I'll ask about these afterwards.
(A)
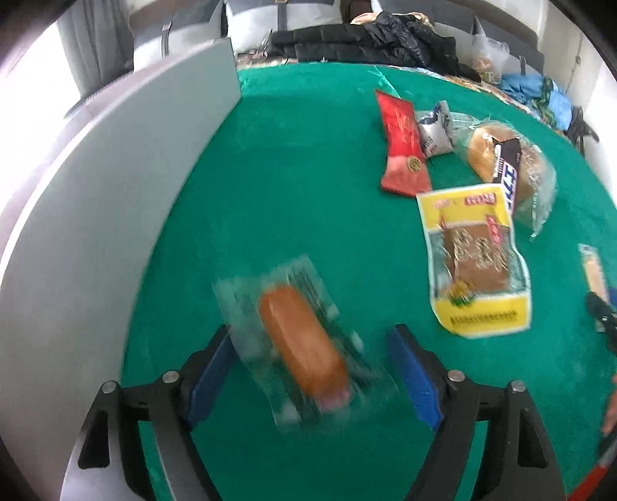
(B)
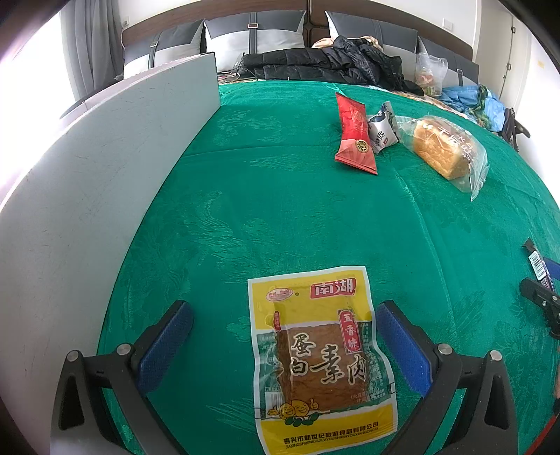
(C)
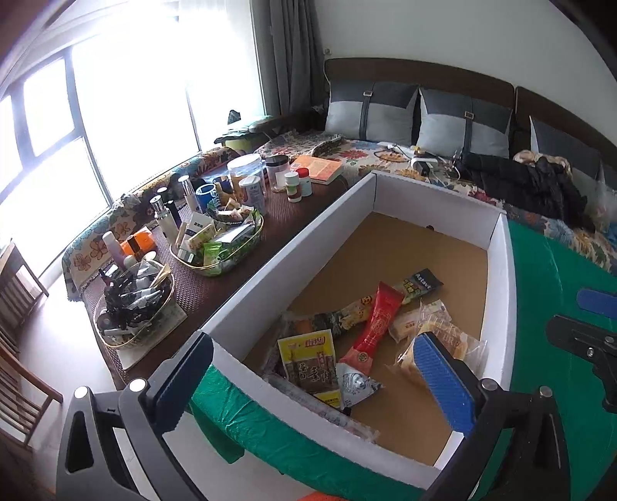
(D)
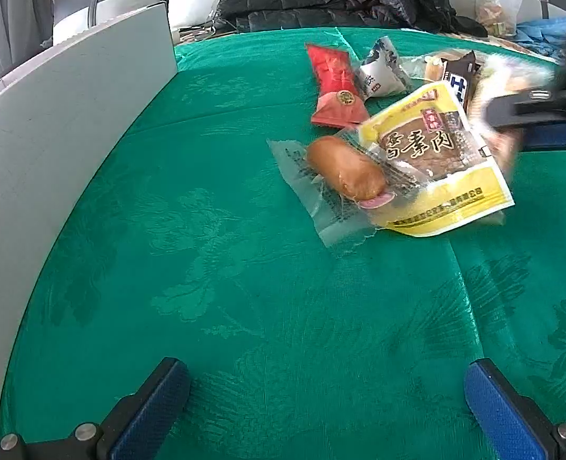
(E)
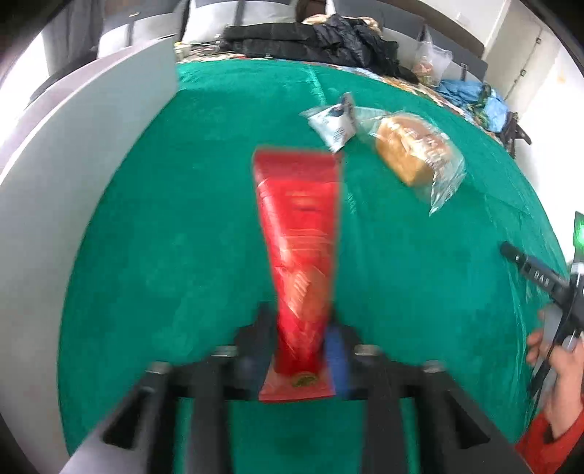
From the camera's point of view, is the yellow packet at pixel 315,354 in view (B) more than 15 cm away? No
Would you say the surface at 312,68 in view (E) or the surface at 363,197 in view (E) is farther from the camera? the surface at 312,68 in view (E)
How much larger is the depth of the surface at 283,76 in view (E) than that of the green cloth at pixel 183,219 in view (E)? The surface at 283,76 in view (E) is 14.6 cm farther back.
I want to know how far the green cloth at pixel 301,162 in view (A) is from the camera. 17.7 cm.
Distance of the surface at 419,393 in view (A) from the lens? The camera is 7.2 cm from the surface at 419,393 in view (A).
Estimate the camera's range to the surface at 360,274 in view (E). Its depth is about 14.7 cm.
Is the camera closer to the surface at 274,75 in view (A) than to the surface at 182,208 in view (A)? No
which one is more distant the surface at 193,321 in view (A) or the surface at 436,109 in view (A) The surface at 436,109 in view (A), it's more distant.
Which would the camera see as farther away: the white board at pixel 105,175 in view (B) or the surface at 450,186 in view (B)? The farther one is the surface at 450,186 in view (B).
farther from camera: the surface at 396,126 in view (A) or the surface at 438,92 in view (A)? Probably the surface at 438,92 in view (A).
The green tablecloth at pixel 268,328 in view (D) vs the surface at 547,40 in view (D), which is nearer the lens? Going with the green tablecloth at pixel 268,328 in view (D).
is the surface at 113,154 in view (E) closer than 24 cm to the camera Yes
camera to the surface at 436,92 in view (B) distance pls Depth: 74.2 cm.
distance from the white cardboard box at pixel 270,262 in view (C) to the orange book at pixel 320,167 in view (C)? 66.8 cm or so.
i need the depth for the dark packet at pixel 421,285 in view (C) Approximately 35.0 cm.
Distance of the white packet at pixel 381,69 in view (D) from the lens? Roughly 23.4 cm.
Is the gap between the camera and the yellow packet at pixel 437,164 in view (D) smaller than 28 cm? Yes
